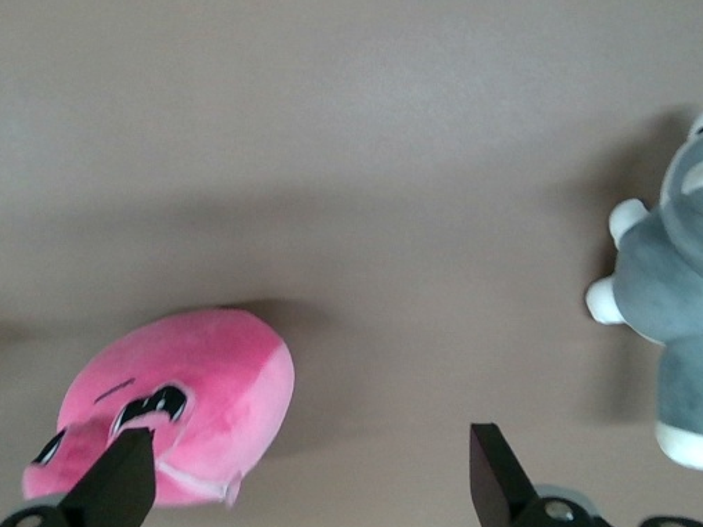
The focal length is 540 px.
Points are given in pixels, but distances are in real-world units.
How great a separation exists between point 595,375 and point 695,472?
5.80 inches

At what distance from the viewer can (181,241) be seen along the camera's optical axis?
19.02 inches

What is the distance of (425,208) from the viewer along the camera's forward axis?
18.73 inches

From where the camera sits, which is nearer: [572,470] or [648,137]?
[648,137]

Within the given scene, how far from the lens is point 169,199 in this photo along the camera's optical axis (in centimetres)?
47.5

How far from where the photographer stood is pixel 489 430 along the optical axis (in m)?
0.147

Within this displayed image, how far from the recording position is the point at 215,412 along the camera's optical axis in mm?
372

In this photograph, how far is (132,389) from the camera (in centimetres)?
36.4

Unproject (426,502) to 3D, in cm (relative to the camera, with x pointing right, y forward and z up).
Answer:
(7.5, 53.9, -23.7)

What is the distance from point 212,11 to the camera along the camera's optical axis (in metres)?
0.441

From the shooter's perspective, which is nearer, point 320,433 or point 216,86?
point 216,86

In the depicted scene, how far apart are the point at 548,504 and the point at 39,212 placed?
0.497 m

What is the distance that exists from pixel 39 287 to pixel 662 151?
57.5 centimetres

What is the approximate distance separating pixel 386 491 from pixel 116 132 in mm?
424

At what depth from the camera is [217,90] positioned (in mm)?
454

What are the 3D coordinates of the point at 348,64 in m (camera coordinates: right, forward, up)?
(-0.003, 0.449, 0.170)

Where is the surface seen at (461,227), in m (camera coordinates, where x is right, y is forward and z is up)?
(0.098, 0.479, 0.033)

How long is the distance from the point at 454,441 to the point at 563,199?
251 mm

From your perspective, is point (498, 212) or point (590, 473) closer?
point (498, 212)

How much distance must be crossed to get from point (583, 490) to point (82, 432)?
45.9 centimetres

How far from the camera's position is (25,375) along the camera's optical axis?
0.512 metres
